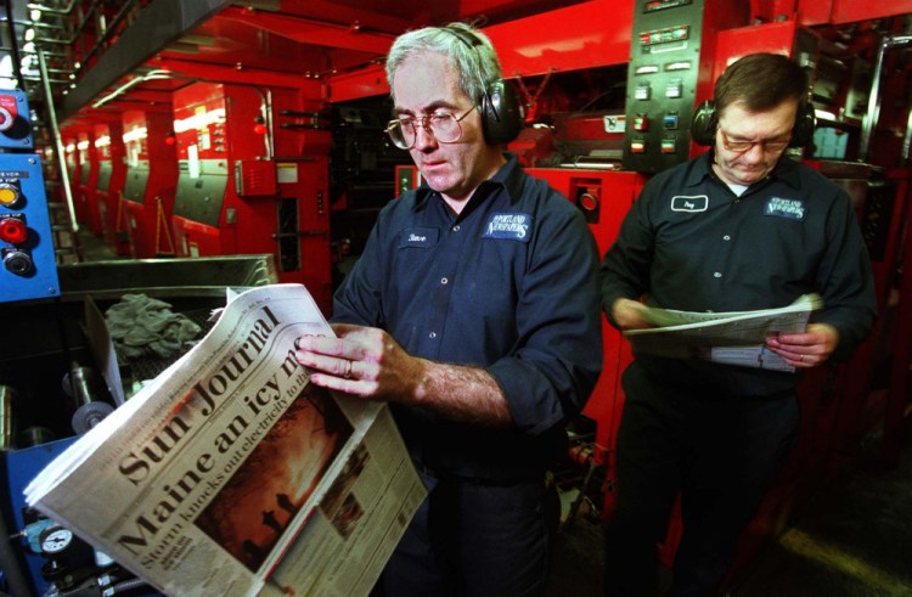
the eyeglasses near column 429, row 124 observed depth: 40 in
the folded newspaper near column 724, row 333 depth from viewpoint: 45 in
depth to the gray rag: 58 in
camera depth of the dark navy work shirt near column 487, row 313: 39 in
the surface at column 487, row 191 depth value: 41 in
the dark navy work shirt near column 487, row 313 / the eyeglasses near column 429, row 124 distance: 13 in
